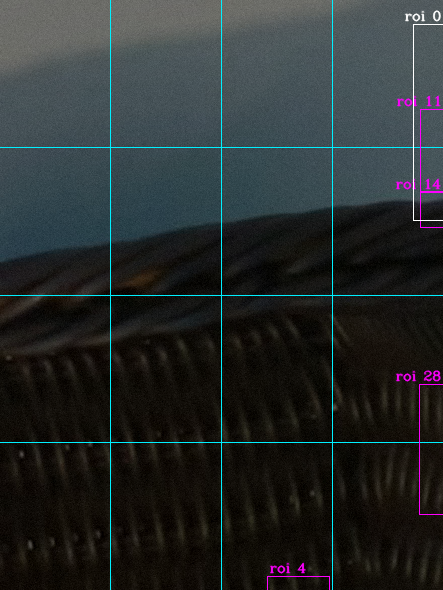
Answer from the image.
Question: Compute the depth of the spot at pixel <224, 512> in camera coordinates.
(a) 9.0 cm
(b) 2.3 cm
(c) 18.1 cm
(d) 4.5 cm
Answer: c

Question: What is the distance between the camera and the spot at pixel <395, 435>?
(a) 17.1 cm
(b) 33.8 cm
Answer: a

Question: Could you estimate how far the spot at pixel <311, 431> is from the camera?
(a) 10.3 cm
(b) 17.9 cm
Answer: b

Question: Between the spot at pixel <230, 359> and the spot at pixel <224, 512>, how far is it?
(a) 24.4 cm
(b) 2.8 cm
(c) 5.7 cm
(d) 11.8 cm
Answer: b

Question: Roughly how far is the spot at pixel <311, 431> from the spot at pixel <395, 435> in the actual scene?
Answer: 1.6 cm.

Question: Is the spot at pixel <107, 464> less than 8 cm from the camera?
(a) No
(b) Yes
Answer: a

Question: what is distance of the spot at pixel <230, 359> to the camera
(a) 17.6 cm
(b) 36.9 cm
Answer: a

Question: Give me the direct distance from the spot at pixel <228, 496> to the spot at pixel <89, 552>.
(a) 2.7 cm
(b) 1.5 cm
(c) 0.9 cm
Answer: a

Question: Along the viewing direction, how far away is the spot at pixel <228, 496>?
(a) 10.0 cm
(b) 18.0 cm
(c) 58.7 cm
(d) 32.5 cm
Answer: b

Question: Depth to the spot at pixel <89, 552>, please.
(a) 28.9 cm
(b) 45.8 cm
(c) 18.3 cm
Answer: c

